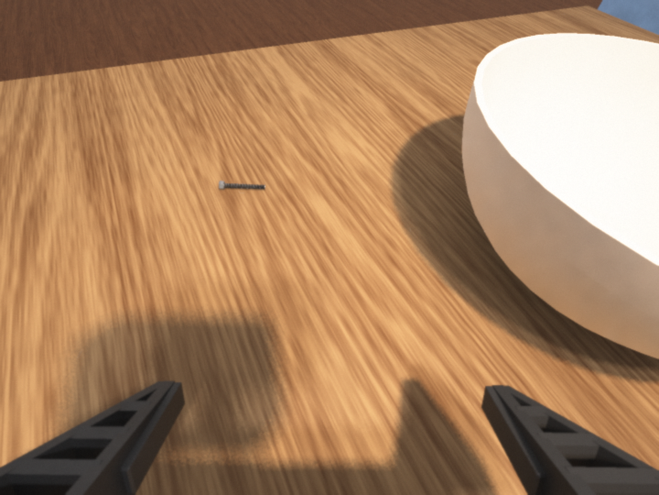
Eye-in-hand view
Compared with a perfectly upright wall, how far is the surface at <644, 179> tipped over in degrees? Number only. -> 45
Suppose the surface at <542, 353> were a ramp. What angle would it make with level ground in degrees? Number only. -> 0
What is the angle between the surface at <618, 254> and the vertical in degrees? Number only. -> 7
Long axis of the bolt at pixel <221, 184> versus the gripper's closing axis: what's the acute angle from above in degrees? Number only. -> 2
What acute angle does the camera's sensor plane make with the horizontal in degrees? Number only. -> 38
